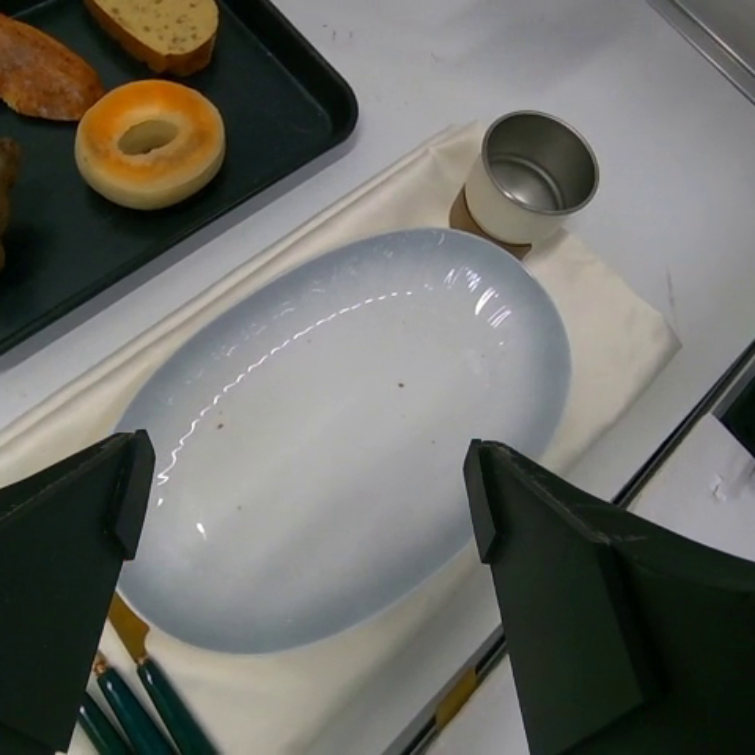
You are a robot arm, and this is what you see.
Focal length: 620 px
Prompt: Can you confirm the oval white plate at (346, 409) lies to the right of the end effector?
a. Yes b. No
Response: a

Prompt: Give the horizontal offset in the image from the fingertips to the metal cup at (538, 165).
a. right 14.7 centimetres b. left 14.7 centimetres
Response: a

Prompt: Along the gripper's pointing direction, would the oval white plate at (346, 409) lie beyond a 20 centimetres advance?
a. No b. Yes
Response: a

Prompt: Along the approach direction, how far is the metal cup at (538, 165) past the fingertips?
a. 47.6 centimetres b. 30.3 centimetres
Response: b

